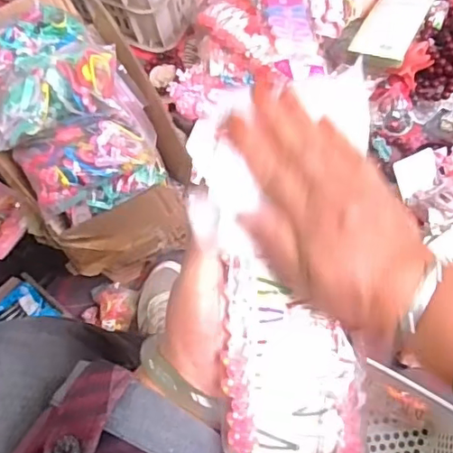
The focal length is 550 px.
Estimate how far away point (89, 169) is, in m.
0.58
